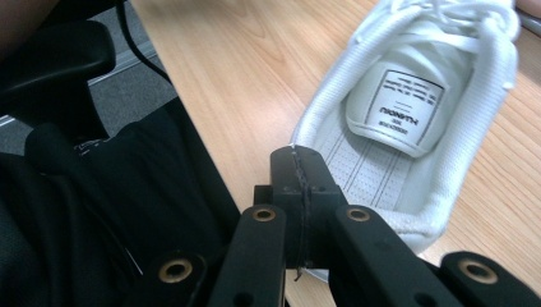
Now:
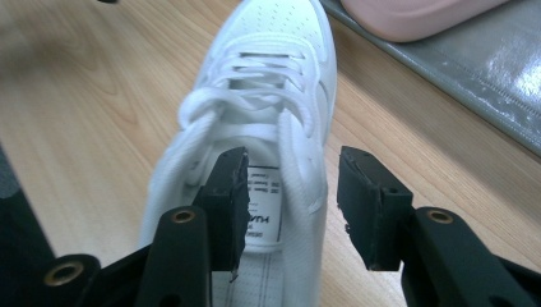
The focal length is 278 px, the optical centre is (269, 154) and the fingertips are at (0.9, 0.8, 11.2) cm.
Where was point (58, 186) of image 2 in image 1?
[212, 101]
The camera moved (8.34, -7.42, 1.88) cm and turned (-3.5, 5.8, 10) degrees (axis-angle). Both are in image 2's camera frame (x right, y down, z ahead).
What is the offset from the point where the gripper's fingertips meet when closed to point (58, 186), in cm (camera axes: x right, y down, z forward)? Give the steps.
In image 1: (212, 101)
Lens distortion: small
Without the rotation = (212, 101) rotated by (3.5, -5.8, -10) degrees = (171, 95)
Shift in x = 171 - 58 = 113 px
Pixels from centre = 171 - 269 = -98 px
Depth = (focal length × move right - pixels from centre × move ahead) / shift = (278 × 8.34 - (-98) × 1.88) / 113 = (2318.52 - (-184.24)) / 113 = 2502.76 / 113 = 22.1 cm
Right of the camera ≈ -17.0 cm
Down from the camera ≈ 2.6 cm
From the fingertips = (right, down, depth) - fingertips = (-17.0, 2.6, 22.1) - (0.9, 0.8, 11.2) = (-17.9, 1.8, 10.9) cm
Between the fingers? no
